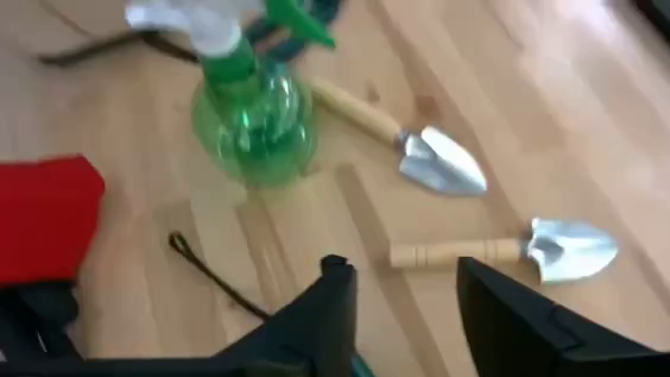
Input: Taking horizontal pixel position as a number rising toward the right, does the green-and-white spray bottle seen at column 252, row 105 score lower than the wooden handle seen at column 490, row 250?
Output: Yes
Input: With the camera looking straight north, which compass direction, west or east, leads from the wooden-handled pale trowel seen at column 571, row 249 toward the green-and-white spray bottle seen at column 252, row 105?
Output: West
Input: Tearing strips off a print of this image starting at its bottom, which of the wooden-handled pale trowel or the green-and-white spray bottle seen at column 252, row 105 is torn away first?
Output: The wooden-handled pale trowel
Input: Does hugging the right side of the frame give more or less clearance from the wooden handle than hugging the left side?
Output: Less
